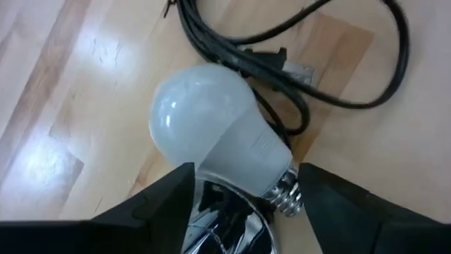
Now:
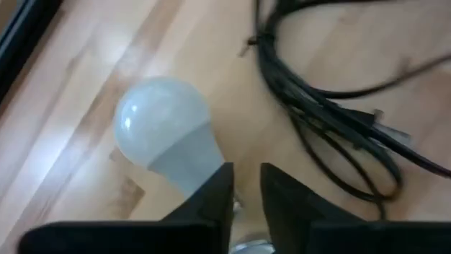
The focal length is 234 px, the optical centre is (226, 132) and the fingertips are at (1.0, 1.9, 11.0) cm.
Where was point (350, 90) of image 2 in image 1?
[258, 34]
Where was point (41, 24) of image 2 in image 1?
out of view
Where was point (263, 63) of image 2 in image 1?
[185, 23]
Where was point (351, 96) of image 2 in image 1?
[259, 40]
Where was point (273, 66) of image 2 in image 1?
[195, 27]
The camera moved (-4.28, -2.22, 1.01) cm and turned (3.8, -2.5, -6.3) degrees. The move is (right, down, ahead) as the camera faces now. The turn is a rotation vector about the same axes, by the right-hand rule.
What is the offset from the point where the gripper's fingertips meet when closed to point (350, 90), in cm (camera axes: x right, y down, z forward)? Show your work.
Match in image 1: (258, 34)
Lens distortion: small
Corrected for the turn = (258, 34) rotated by (-3.8, 2.5, 6.3) degrees = (277, 56)
Disparity in x = 277 − 350 = -73 px
Pixels from centre = 277 − 226 = 51 px
Depth = (focal length × move right − pixels from centre × move ahead) ÷ disparity = (234 × (-4.28) − 51 × 1.01) ÷ (-73) = (-1001.52 − 51.51) ÷ (-73) = -1053.03 ÷ (-73) = 14.4 cm
Right of the camera = (x − centre x) × depth ÷ focal length = (350 − 226) × 14.4 ÷ 234 = 7.6 cm
Down from the camera = (y − centre y) × depth ÷ focal length = (90 − 132) × 14.4 ÷ 234 = -2.6 cm
Offset = (right, down, depth) − fingertips = (7.6, -2.6, 14.4) − (1.0, 1.9, 11.0) = (6.6, -4.5, 3.4) cm
Between the fingers? no
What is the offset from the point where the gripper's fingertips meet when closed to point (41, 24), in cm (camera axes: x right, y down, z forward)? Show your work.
Match in image 1: out of view, so can't triangulate
Estimated depth ≈ 23.1 cm
Right of the camera ≈ -18.5 cm
Down from the camera ≈ -10.7 cm
Offset = (right, down, depth) − fingertips = (-18.5, -10.7, 23.1) − (1.0, 1.9, 11.0) = (-19.5, -12.6, 12.1) cm
Between the fingers? no
